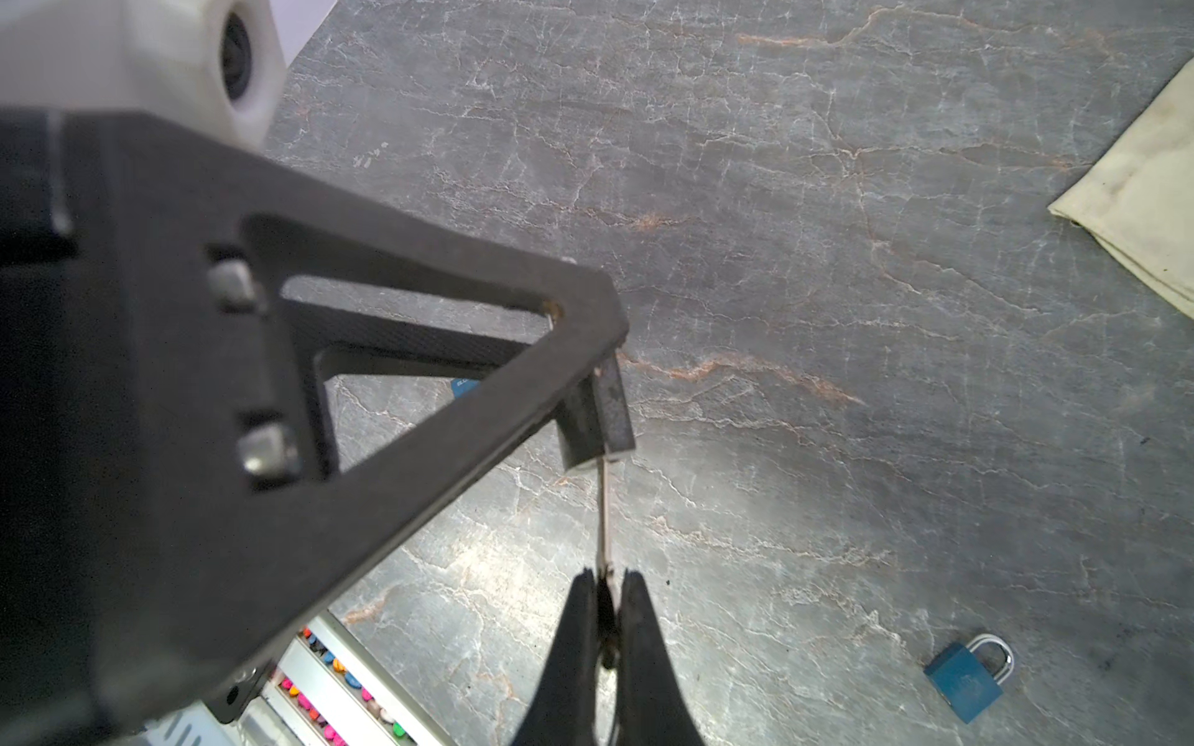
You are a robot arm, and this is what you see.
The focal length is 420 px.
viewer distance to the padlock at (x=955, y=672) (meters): 0.217
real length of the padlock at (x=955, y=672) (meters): 0.045
